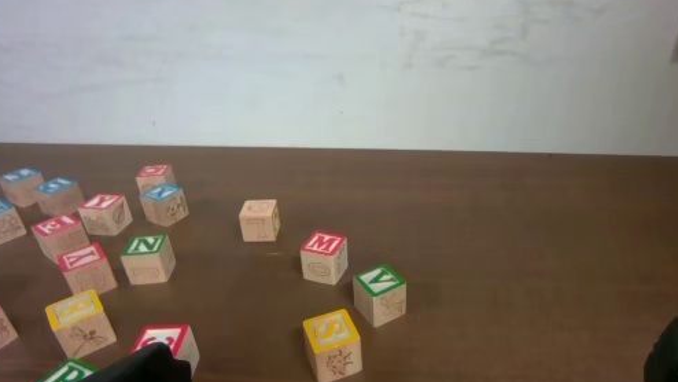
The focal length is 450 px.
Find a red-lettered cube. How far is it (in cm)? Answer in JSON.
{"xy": [106, 216], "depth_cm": 42.3}
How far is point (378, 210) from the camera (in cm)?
48.1
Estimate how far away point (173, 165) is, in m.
0.577
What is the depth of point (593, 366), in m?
0.304
